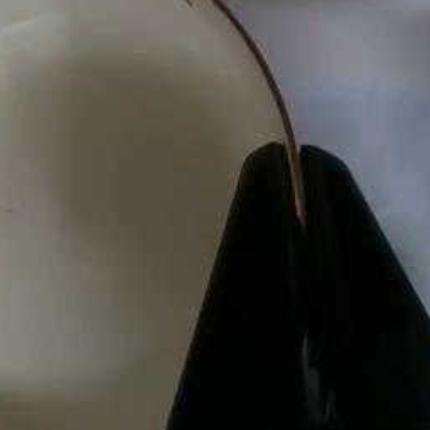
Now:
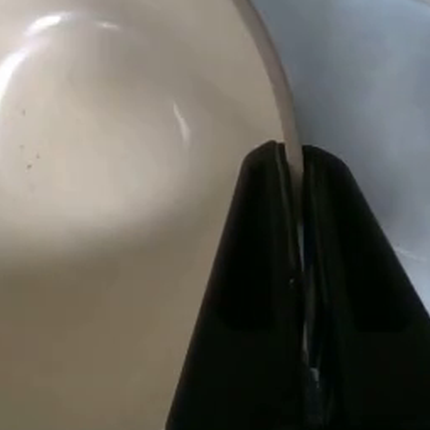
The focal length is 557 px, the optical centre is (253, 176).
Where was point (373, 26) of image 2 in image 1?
[332, 111]
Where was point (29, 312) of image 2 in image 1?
out of view
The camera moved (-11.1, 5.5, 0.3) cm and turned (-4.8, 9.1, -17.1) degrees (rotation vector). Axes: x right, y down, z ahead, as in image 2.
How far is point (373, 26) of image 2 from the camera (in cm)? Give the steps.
Match in image 1: (332, 111)
Lens distortion: small
Without the rotation = (332, 111) rotated by (4.8, -9.1, 17.1) degrees = (267, 78)
Shift in x = 267 - 373 = -106 px
Pixels from centre = 267 - 253 = 14 px
Depth = (focal length * move right - pixels from centre * move ahead) / shift = (557 * (-11.1) - 14 * 0.3) / (-106) = (-6182.7 - 4.2) / (-106) = -6186.9 / (-106) = 58.4 cm
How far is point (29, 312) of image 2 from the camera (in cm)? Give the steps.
Match in image 1: out of view, so can't triangulate
Depth: about 17.8 cm
